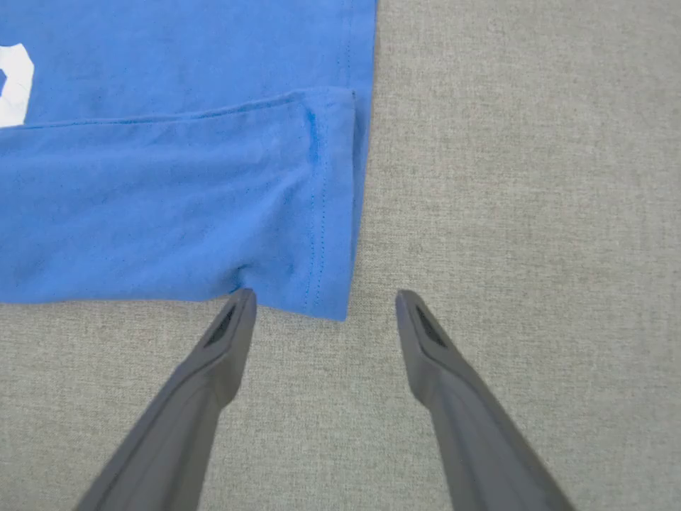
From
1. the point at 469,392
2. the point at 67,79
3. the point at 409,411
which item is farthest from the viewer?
the point at 67,79

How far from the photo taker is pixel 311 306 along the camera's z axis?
15.6cm

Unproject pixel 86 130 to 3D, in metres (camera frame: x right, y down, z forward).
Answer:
(-0.132, -0.065, 0.180)

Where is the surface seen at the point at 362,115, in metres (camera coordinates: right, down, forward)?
(0.011, -0.070, 0.181)

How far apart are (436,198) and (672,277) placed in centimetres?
12.5

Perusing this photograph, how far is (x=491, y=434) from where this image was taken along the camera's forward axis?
0.062 metres

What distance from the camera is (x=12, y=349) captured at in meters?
0.157

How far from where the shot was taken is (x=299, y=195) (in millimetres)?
169

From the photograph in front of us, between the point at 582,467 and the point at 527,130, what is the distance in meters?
0.167

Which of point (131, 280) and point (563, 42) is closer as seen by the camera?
point (131, 280)

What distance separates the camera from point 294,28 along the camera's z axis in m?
0.196

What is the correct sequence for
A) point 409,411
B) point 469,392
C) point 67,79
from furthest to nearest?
point 67,79 > point 409,411 > point 469,392

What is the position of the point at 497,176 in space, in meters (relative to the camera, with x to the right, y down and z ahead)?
(0.078, -0.039, 0.178)

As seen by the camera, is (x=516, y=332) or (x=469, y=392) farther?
(x=516, y=332)

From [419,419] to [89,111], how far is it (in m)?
0.230

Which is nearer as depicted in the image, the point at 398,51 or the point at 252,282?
the point at 252,282

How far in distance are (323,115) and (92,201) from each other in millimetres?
120

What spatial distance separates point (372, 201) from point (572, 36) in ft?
0.501

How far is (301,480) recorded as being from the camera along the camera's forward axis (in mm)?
152

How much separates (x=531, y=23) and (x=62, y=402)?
12.40 inches

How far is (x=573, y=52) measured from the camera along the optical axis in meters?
0.200

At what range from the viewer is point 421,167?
0.177m

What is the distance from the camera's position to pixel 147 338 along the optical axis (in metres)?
0.159
